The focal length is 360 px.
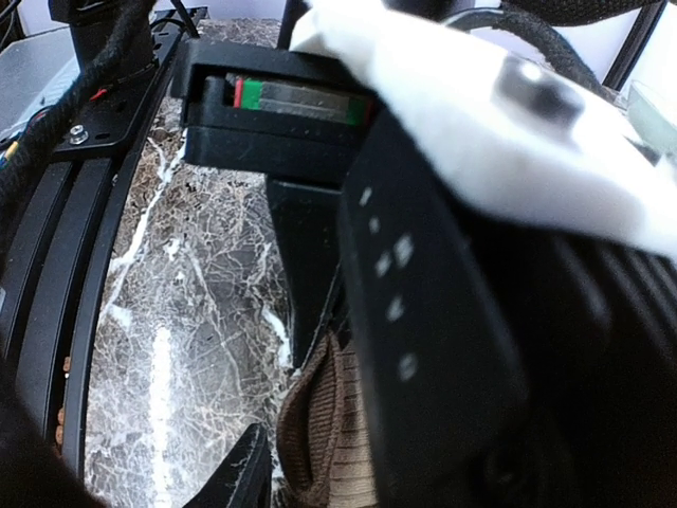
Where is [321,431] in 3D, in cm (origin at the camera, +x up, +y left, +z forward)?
(-5.5, 0.2, 10.5)

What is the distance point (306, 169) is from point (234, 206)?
0.384 feet

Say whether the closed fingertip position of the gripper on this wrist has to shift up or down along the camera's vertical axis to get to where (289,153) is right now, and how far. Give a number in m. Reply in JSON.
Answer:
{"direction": "up", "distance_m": 0.073}

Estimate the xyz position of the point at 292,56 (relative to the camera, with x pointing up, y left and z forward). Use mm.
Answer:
(40, 7, 65)

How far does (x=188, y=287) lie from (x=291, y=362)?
0.057 meters

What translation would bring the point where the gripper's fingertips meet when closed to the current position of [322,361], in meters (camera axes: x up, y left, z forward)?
(0.018, 0.002, 0.020)

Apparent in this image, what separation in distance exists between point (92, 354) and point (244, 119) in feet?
0.405

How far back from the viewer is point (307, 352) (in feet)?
0.397

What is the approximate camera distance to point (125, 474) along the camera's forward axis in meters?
0.103

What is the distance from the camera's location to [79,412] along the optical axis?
0.112m

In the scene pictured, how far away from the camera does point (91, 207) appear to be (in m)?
0.170

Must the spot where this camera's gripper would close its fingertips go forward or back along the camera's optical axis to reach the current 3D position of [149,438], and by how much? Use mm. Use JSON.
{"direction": "forward", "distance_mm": 19}

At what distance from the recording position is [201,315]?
146 millimetres

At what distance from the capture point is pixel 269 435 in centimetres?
12.2

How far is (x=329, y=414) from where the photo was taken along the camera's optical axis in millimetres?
106

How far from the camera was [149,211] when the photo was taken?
174 millimetres

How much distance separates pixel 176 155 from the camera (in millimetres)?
201

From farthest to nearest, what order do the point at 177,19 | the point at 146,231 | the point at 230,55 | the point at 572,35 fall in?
the point at 572,35 → the point at 177,19 → the point at 146,231 → the point at 230,55

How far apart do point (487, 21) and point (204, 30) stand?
1.193 feet

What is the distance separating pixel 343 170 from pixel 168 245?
119mm

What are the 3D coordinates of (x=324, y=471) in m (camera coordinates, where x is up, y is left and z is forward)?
(-0.068, 0.001, 0.100)

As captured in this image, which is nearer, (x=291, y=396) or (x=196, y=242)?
(x=291, y=396)

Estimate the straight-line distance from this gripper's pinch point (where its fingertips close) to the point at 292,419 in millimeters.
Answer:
18

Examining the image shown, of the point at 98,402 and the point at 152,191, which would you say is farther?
the point at 152,191

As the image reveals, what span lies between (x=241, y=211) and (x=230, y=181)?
2.3 cm

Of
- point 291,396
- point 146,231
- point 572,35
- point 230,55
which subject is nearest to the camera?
point 230,55

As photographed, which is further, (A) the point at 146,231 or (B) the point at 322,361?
(A) the point at 146,231
